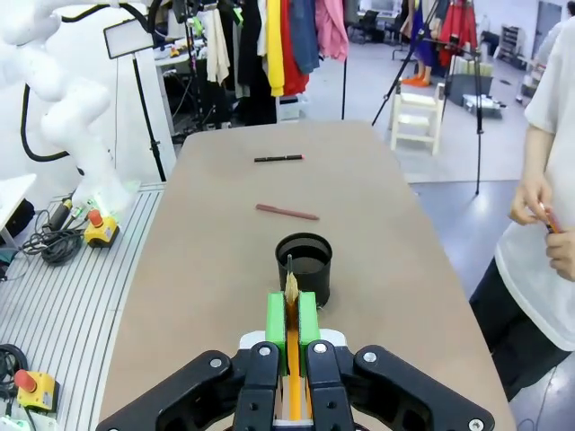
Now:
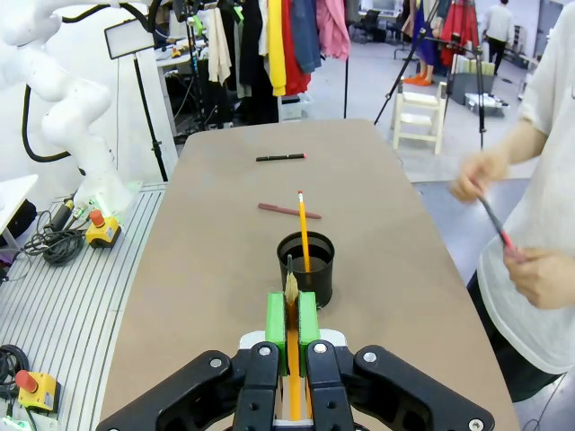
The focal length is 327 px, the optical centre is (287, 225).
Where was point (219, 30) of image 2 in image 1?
[218, 30]
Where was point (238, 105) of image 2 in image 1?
[236, 105]
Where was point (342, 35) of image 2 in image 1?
[341, 36]
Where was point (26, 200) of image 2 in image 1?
[24, 199]
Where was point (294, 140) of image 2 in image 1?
[292, 141]
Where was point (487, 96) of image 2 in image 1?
[485, 97]
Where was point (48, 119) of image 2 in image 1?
[47, 119]
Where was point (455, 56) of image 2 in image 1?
[454, 57]
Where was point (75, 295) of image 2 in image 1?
[73, 295]
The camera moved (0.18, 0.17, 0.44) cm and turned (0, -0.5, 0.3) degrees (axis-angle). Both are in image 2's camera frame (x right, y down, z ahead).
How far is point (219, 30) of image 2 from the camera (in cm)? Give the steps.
In image 1: (218, 30)
Lens distortion: too large to triangulate
Depth: about 170.9 cm
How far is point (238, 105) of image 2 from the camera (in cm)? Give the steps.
In image 1: (236, 105)
Lens distortion: too large to triangulate
Depth: about 345.1 cm
